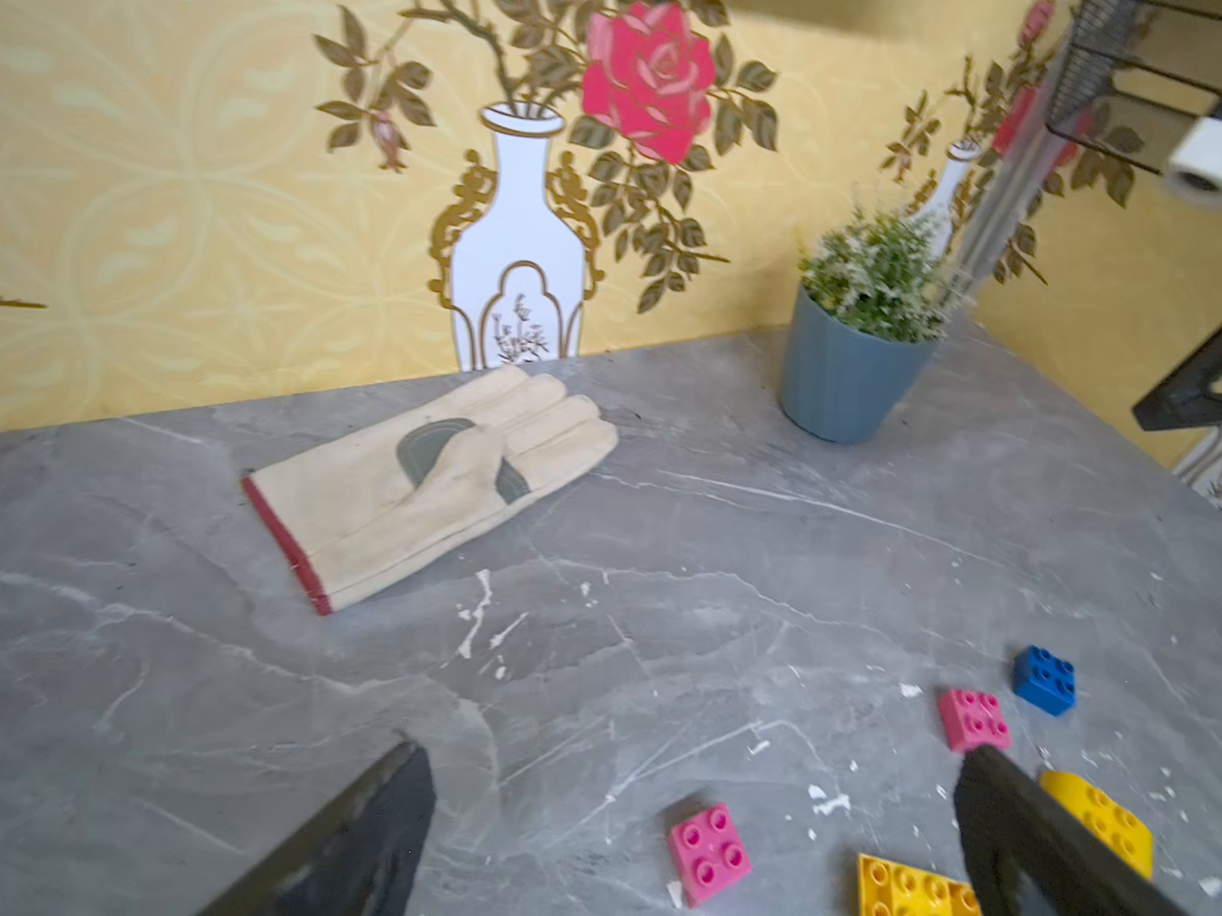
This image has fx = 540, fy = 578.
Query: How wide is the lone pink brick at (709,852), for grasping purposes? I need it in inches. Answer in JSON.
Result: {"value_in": 1.3}
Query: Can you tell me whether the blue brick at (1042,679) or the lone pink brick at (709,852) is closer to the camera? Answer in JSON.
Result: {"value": "lone pink brick"}
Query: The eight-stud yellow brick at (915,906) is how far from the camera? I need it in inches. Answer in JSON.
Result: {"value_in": 10.7}
